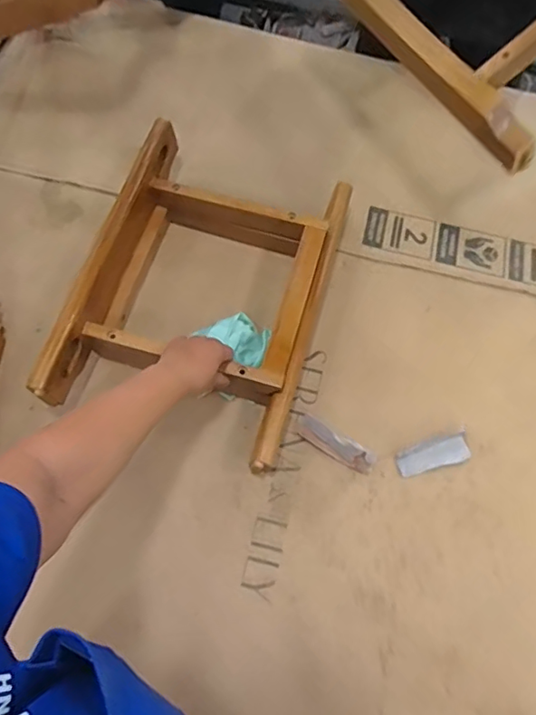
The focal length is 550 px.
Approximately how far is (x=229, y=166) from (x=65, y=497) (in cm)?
77.3

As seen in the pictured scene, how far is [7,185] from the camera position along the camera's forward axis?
1007 millimetres

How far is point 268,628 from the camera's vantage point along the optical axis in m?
0.735

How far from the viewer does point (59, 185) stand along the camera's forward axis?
100.4 centimetres

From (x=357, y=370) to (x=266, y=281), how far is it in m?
0.222

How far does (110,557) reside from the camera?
754 mm

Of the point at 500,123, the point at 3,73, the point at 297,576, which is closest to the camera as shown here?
the point at 500,123

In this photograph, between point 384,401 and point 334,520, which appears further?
point 384,401

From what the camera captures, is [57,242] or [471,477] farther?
[57,242]

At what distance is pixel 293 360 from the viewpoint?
0.796m

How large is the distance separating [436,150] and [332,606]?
811 millimetres

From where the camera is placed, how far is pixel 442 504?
31.08 inches

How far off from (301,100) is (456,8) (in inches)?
14.20

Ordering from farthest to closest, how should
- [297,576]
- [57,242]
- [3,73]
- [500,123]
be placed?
[3,73] → [57,242] → [297,576] → [500,123]

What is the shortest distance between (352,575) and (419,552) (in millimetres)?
100

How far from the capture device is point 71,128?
1.030 meters

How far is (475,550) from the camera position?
76.3 centimetres

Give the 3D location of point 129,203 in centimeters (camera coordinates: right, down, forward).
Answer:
(-21.4, -23.8, 84.2)

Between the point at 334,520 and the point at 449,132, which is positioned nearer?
the point at 334,520

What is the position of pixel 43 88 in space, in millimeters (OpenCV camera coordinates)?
(-445, -533, 1082)

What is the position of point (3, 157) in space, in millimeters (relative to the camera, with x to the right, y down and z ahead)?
(-508, -383, 1050)

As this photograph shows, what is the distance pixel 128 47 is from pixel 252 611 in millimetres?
1056

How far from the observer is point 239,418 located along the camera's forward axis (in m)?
0.839
